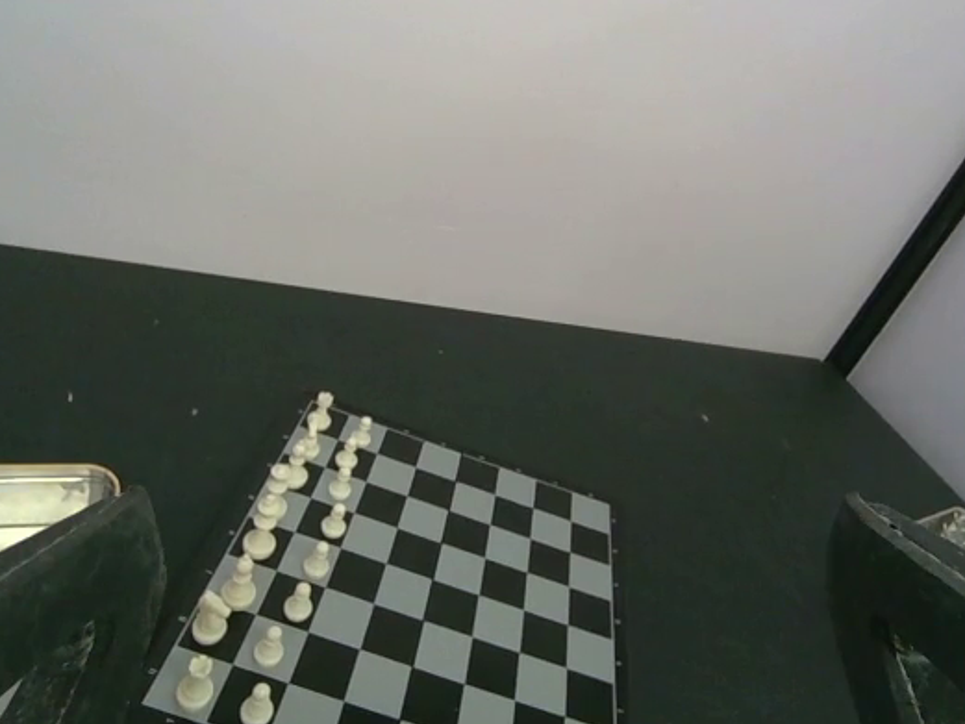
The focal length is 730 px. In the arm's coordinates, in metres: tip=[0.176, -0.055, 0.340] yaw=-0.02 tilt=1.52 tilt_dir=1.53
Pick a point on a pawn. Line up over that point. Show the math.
Pawn: at (297, 608)
Spot straight below the gripper: below the picture
Offset right in the picture: about -0.015 m
Offset up in the picture: about 0.212 m
Picture right, in the arm's axes = (cos(yaw), sin(yaw)) = (cos(-0.02), sin(-0.02)) = (1.000, -0.020)
Picture up, in the arm's axes = (-sin(yaw), cos(yaw)) = (0.020, 1.000)
Move = offset right * picture right + offset up * picture up = -0.015 * (1.000, -0.020) + 0.212 * (0.020, 1.000) = (-0.011, 0.212) m
Target = tip + move = (0.176, -0.055) + (-0.011, 0.212) = (0.165, 0.157) m
Distance to move = sqrt((-0.011)^2 + 0.212^2) = 0.212 m
Lined up before moving (within 0.02 m)? 0.212 >= 0.02, so no
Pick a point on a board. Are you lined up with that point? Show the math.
Board: at (465, 613)
Spot straight below the gripper: below the picture
Offset right in the picture: about 0.088 m
Offset up in the picture: about 0.240 m
Picture right, in the arm's axes = (cos(yaw), sin(yaw)) = (cos(-0.02), sin(-0.02)) = (1.000, -0.020)
Picture up, in the arm's axes = (-sin(yaw), cos(yaw)) = (0.020, 1.000)
Move = offset right * picture right + offset up * picture up = 0.088 * (1.000, -0.020) + 0.240 * (0.020, 1.000) = (0.093, 0.238) m
Target = tip + move = (0.176, -0.055) + (0.093, 0.238) = (0.269, 0.183) m
Distance to move = sqrt(0.093^2 + 0.238^2) = 0.256 m
Lined up (within 0.02 m)? 0.256 >= 0.02, so no
